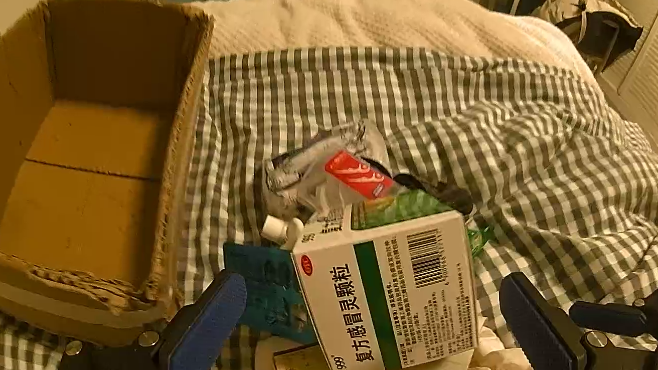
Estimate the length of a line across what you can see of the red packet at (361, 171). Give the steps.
True size ≈ 2.6 cm
Opposite edges: (350, 190), (367, 162)
Size in the image = √((367 − 350)² + (190 − 162)²) = 33 px
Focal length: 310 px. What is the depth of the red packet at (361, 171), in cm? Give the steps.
Distance from the camera = focal length × true size ÷ size in the image = 310 × 2.6 ÷ 33 = 24.4 cm
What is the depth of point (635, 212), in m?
0.239
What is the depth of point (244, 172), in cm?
30.9
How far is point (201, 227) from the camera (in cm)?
26.8
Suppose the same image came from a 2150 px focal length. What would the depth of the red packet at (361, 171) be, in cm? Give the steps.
Distance from the camera = focal length × true size ÷ size in the image = 2150 × 2.6 ÷ 33 = 169.4 cm
